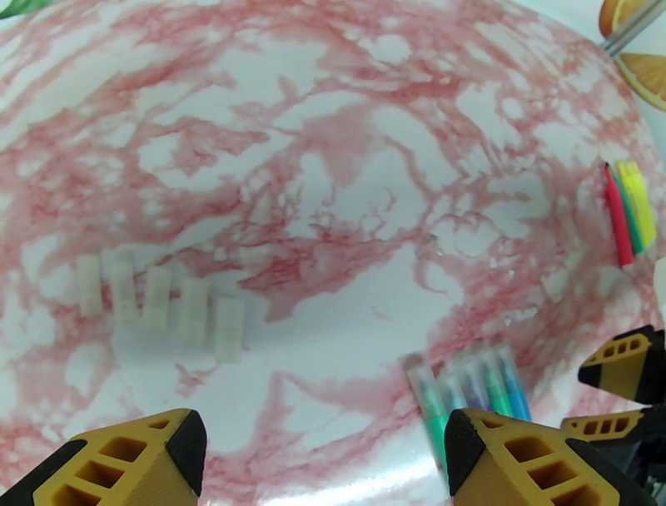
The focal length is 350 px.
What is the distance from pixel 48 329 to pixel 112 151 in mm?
127

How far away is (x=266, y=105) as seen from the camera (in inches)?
9.02

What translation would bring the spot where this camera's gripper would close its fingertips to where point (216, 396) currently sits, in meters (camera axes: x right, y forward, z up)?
(-0.065, 0.093, -0.031)

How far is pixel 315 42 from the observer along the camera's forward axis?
25.2 cm

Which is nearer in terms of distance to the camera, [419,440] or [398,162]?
[419,440]

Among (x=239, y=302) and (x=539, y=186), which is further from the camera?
(x=539, y=186)

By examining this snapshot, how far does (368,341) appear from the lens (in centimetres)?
20.9

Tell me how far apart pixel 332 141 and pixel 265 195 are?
0.06 m

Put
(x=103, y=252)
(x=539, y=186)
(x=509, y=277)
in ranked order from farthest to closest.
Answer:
(x=539, y=186)
(x=509, y=277)
(x=103, y=252)

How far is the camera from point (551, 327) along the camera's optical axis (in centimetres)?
24.1

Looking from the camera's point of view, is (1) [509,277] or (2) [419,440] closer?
(2) [419,440]

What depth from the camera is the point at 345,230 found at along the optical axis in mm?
221

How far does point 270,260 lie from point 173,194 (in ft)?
0.24

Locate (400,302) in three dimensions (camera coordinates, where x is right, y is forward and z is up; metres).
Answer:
(0.047, 0.218, -0.028)

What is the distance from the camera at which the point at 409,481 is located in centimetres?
19.3

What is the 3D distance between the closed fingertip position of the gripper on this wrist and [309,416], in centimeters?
11.2

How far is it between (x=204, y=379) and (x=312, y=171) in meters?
0.14

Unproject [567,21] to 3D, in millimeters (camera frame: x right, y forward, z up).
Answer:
(456, 409, 445)

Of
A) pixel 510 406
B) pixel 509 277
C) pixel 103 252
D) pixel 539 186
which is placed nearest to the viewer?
pixel 103 252

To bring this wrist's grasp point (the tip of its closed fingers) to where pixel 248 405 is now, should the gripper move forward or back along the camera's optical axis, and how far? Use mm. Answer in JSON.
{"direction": "forward", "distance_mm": 96}

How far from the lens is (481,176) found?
10.02 inches

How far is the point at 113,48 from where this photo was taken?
0.705 feet

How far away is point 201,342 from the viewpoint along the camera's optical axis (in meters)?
0.19

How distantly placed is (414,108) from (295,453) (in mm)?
259

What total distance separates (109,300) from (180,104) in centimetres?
14.1

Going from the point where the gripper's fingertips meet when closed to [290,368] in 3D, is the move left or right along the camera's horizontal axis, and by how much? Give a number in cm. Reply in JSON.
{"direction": "left", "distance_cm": 2.3}

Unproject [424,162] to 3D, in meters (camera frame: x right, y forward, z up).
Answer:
(0.072, 0.245, 0.069)
